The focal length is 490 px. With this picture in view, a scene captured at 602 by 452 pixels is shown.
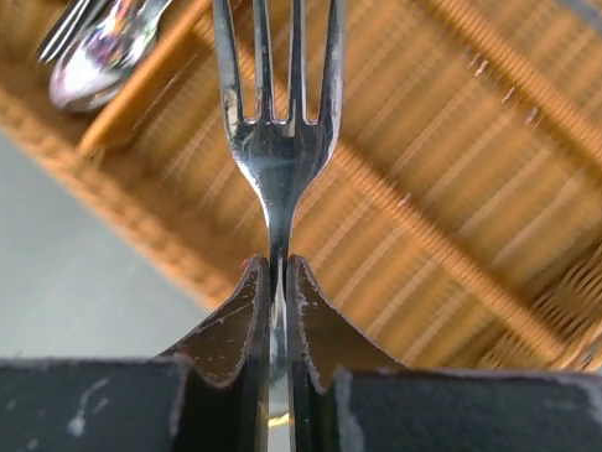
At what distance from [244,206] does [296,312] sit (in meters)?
0.202

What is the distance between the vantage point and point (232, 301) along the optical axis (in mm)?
107

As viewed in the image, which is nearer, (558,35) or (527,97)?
(527,97)

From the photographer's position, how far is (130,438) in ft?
0.103

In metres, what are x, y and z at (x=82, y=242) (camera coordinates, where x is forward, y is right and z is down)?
(0.313, -0.142, 0.010)

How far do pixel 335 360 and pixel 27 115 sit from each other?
226mm

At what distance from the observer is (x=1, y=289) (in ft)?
1.061

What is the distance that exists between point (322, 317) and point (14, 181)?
28.4 cm

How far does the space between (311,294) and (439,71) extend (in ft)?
0.684

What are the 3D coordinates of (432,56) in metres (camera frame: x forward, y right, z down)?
(0.273, 0.075, -0.097)

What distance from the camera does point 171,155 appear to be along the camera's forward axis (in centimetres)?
29.0

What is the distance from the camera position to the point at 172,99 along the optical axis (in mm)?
281

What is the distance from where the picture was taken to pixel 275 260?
0.429 feet

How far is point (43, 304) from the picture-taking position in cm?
32.5

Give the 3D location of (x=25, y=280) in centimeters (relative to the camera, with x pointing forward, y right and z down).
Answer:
(32.1, -18.4, 3.6)

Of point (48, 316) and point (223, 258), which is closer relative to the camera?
point (223, 258)

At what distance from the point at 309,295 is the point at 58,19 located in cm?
25.3

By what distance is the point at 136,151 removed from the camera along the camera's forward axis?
283 mm

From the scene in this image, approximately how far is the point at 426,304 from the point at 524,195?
0.292 feet

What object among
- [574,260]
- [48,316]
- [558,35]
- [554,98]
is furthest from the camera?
[48,316]

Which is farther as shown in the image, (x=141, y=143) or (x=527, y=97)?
(x=141, y=143)

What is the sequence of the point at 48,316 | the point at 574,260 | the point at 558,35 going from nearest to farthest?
the point at 558,35
the point at 574,260
the point at 48,316

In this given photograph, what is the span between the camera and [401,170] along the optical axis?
0.290 metres
